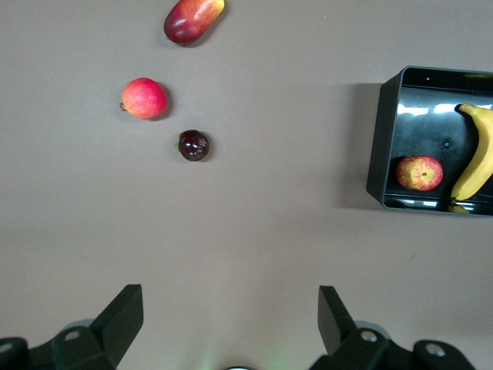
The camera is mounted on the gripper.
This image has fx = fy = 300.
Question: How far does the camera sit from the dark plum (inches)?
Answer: ~22.2 inches.

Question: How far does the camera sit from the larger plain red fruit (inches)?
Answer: ~21.1 inches.

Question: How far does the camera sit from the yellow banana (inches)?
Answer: ~23.1 inches.

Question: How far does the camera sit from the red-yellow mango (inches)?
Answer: ~20.6 inches.

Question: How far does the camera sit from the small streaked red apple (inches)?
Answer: ~21.6 inches.

